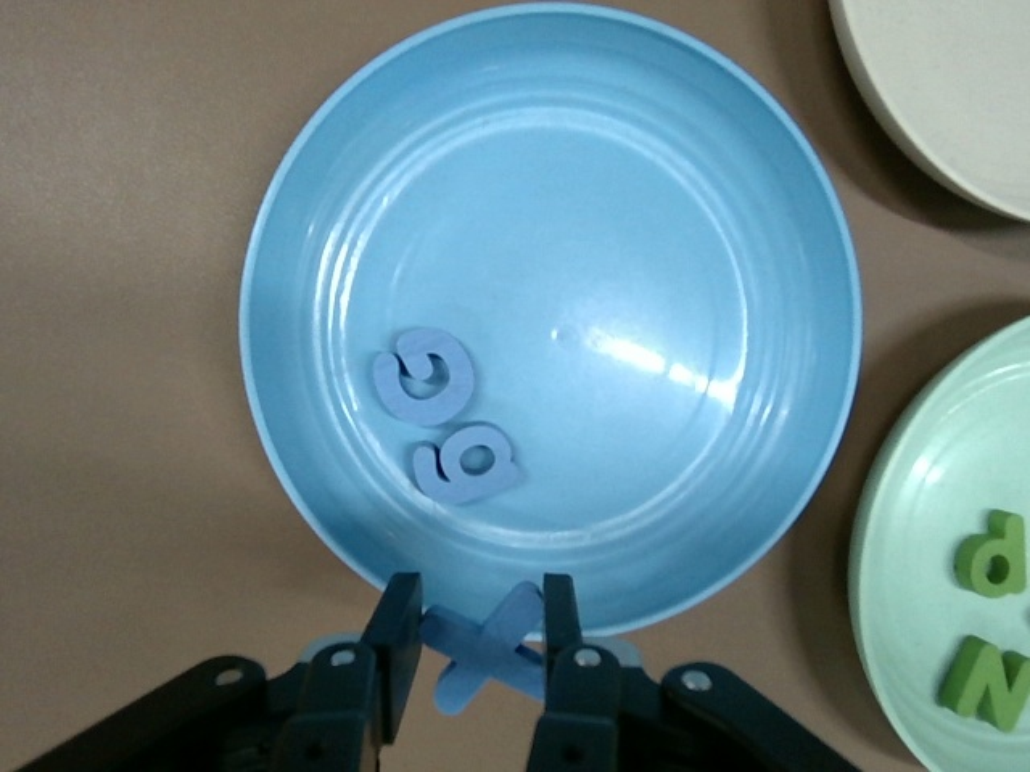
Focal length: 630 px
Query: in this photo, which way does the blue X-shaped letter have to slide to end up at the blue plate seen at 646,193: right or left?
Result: right
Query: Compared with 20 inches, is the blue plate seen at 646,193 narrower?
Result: yep
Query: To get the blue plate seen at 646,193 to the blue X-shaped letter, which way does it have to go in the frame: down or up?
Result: down
